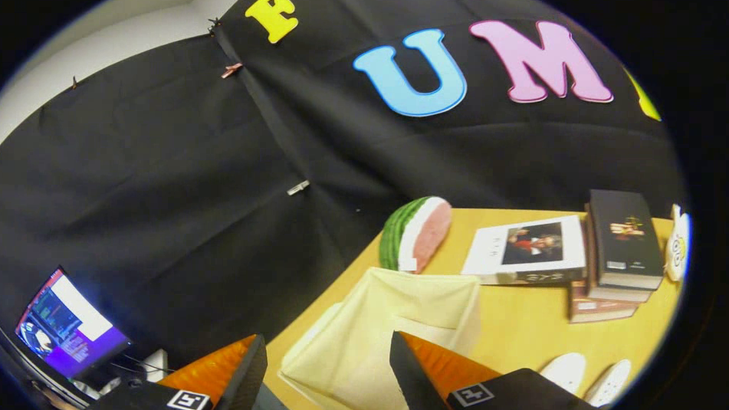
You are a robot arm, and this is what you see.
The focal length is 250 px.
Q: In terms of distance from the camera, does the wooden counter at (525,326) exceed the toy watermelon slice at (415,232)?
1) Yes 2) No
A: 2
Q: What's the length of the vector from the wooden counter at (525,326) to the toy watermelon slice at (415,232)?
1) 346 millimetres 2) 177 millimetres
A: 1
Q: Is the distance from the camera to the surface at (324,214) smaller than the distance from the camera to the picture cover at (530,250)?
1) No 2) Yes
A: 1
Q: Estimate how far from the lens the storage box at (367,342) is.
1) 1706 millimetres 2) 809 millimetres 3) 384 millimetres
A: 3
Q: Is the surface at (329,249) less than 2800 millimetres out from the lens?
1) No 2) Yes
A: 2
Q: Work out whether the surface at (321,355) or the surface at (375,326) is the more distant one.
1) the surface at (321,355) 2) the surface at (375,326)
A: 2
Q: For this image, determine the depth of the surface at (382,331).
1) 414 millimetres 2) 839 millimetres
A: 1
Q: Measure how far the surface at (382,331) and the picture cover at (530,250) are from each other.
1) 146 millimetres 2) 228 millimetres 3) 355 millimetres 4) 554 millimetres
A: 3
